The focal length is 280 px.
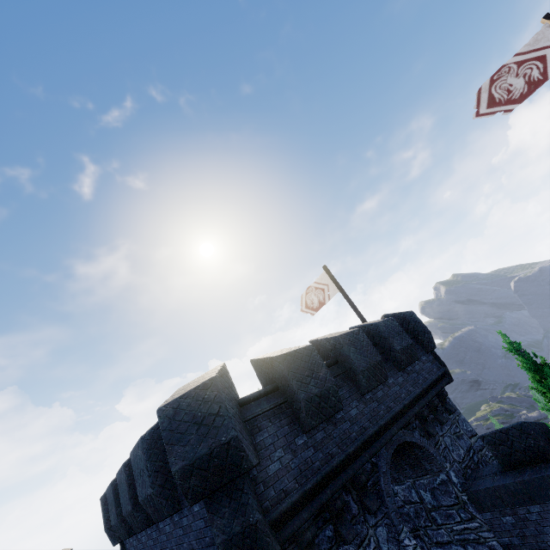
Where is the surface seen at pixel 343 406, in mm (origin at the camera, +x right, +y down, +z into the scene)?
(1783, 3442, 7176)

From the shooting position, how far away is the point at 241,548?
4.71 m

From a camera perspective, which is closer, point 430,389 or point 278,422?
point 278,422

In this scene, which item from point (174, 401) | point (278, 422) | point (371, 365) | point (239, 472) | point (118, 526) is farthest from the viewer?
point (118, 526)

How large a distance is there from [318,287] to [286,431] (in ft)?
31.1

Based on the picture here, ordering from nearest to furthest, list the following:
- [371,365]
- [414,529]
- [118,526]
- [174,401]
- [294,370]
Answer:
1. [174,401]
2. [294,370]
3. [371,365]
4. [118,526]
5. [414,529]

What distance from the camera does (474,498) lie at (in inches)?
313

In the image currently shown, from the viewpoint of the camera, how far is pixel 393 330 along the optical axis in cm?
1052

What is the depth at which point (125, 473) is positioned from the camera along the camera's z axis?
8086mm

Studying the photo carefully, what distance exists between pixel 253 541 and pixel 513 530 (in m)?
7.56

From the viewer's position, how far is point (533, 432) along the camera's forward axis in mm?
7445

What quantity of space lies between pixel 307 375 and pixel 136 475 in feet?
16.8

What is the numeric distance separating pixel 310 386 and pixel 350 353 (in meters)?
2.16

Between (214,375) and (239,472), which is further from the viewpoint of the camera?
(214,375)

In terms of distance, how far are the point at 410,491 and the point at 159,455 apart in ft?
27.4

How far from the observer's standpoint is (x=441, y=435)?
373 inches

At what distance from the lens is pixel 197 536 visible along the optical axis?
18.8 feet

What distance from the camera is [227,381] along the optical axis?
628 centimetres

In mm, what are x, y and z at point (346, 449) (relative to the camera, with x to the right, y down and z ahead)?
(1757, 4262, 6734)

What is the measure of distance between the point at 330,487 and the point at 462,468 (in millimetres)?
5920

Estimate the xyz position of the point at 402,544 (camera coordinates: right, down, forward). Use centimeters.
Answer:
(294, 621, 634)

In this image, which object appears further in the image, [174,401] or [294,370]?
[294,370]

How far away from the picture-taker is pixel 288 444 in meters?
6.08
